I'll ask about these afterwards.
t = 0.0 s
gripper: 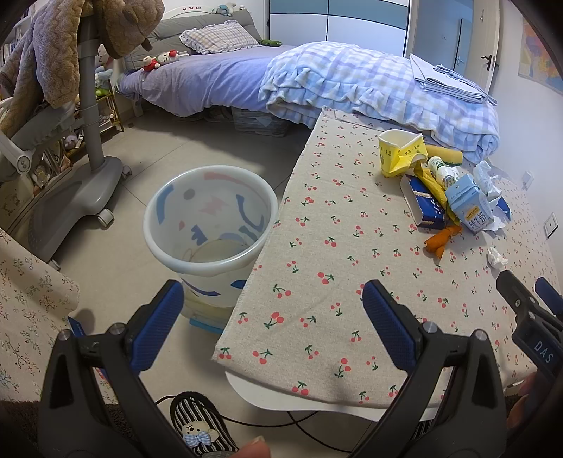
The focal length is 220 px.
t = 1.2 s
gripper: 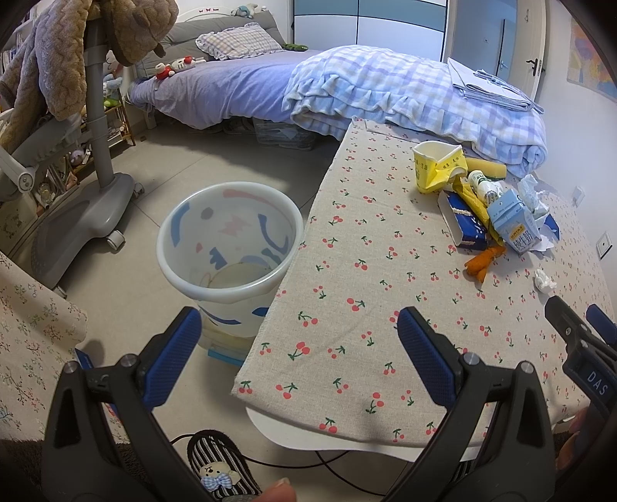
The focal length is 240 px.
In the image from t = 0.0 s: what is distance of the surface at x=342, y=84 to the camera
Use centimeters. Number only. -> 45.6
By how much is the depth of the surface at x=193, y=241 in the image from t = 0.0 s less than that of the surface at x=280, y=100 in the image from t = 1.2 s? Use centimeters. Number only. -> 24.8
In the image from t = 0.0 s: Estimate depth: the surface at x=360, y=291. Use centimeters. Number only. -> 19.6
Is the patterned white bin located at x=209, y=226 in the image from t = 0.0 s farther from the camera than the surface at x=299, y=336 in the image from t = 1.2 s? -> Yes.
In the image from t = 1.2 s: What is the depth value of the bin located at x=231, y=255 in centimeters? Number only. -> 43.5
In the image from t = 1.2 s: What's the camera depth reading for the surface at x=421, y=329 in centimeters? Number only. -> 8.4
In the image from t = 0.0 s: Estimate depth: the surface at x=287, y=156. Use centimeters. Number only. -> 90.2
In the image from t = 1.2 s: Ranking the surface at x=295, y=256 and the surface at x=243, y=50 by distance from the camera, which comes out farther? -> surface at x=243, y=50
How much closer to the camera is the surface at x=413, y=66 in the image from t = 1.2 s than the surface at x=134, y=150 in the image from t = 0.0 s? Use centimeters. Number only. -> 57.0
